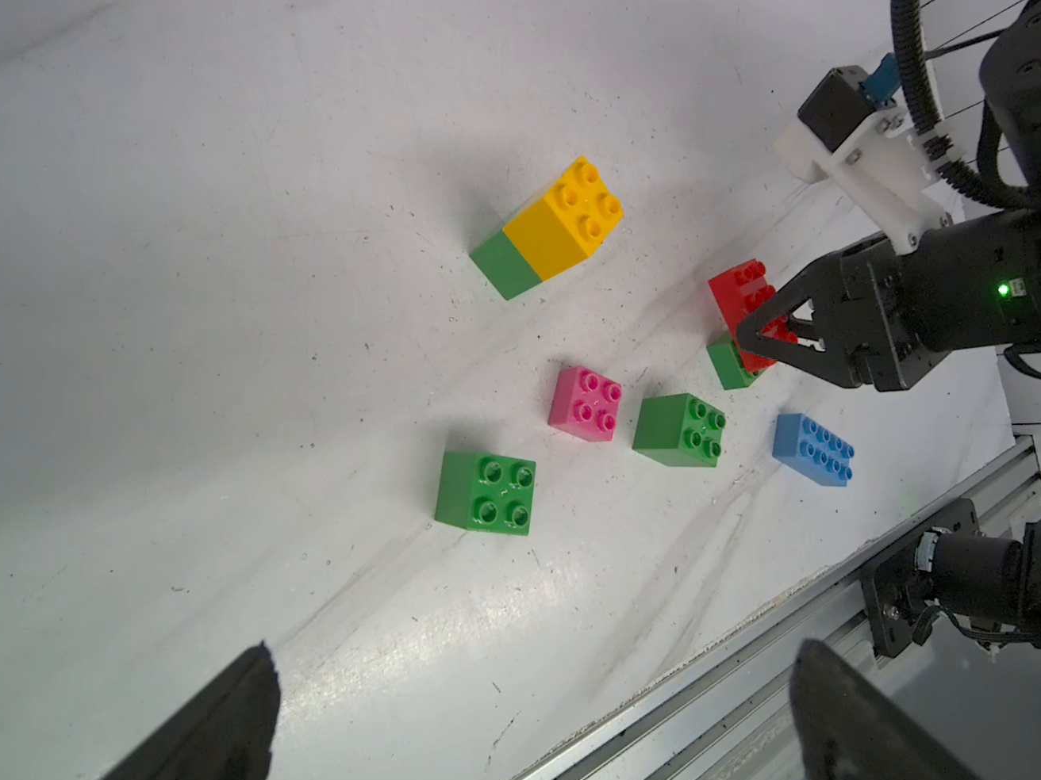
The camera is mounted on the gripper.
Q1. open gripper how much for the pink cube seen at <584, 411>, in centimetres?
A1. 3.6 cm

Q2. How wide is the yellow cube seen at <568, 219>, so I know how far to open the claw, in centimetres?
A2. 3.2 cm

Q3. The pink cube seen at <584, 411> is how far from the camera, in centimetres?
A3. 28.7 cm

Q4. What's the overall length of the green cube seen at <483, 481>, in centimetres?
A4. 4.4 cm

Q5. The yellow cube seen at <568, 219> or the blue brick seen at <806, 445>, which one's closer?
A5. the yellow cube

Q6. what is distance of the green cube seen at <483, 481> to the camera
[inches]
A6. 9.0 in

